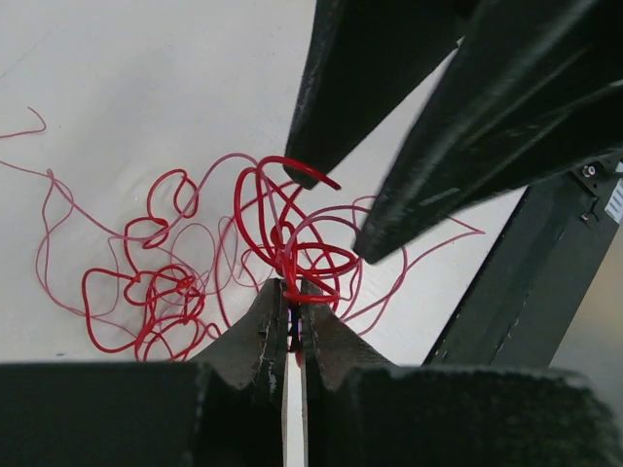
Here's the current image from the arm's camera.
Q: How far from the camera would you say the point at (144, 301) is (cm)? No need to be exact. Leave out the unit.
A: 34
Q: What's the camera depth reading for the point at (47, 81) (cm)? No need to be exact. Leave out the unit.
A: 33
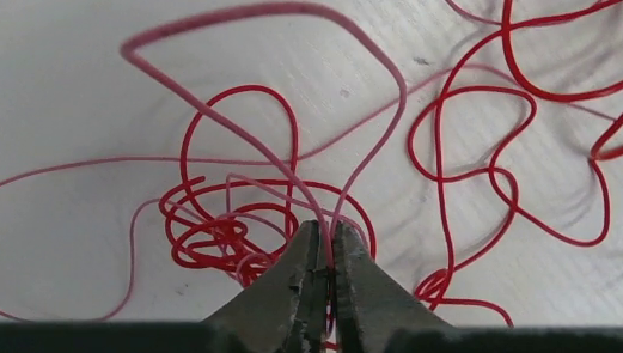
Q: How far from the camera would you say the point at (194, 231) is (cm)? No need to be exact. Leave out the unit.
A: 19
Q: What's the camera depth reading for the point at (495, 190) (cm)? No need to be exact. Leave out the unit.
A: 19
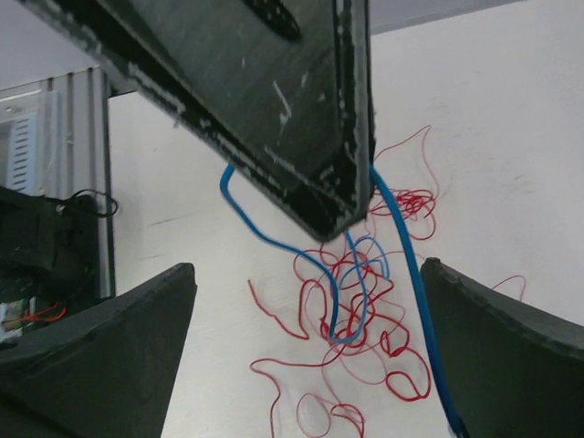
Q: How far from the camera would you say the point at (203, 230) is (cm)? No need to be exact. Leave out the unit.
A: 46
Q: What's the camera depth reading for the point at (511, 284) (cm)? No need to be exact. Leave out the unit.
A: 40
